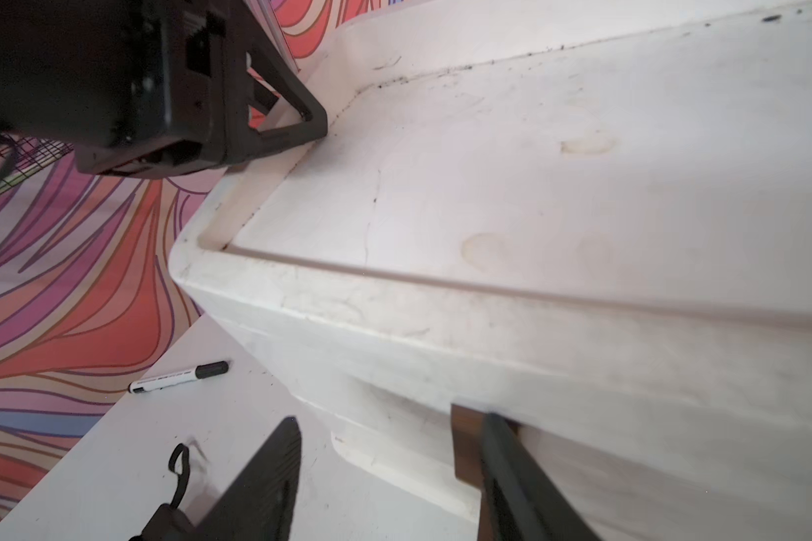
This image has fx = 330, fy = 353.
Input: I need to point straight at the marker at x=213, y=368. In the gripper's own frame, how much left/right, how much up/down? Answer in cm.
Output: left 23.0, then down 23.3
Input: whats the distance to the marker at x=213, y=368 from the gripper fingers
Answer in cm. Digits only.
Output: 41.0
